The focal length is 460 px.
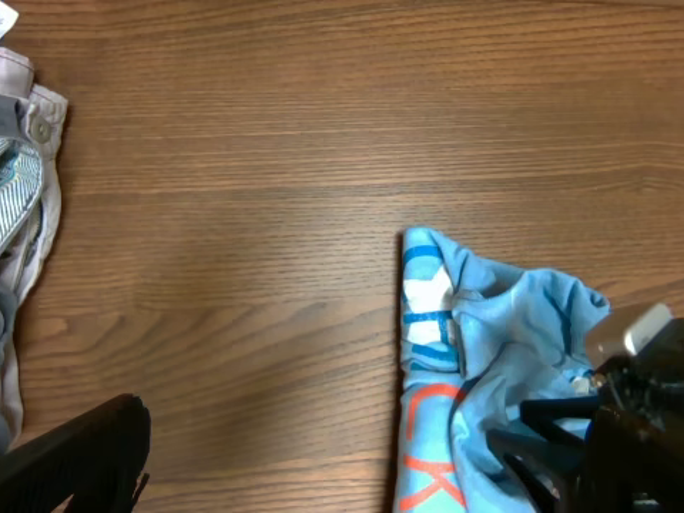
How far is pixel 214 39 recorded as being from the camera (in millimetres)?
371

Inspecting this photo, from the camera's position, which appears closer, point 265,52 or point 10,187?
point 10,187

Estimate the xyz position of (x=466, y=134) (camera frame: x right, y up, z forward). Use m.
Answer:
(0.106, 0.103, 0.386)

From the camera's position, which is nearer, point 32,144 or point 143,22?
point 32,144

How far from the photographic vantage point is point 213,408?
35.0 centimetres

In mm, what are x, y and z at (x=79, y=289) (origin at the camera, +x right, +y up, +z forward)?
(-190, -24, 347)

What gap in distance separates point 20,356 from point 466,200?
0.355m

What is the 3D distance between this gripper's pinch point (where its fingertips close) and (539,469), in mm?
185

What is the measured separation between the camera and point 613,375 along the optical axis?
193 millimetres

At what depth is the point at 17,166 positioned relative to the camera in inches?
11.49

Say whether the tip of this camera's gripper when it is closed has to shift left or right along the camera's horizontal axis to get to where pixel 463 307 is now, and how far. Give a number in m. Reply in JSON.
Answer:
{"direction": "right", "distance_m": 0.079}

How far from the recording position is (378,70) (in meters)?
0.383

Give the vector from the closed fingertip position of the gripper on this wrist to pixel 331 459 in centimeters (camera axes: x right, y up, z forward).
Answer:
(-1.3, -12.2, 26.0)

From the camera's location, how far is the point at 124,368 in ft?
1.135

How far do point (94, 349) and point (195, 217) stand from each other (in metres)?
0.120

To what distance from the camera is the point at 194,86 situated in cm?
36.6

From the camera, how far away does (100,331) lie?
0.346 m

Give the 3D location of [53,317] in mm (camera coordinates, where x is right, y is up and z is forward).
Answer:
(-207, -44, 344)

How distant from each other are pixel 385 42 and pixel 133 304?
289mm

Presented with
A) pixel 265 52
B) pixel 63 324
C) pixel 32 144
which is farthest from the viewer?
pixel 265 52

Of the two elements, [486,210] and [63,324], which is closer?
[63,324]

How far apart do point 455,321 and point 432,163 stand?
137 mm

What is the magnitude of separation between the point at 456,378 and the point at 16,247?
304 millimetres

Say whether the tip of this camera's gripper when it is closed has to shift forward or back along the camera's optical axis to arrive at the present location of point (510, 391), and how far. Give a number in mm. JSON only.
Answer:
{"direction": "forward", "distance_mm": 204}

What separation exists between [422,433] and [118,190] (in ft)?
0.928

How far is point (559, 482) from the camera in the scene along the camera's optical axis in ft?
0.709

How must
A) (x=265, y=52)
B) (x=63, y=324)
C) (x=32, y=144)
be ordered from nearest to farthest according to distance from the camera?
(x=32, y=144) < (x=63, y=324) < (x=265, y=52)
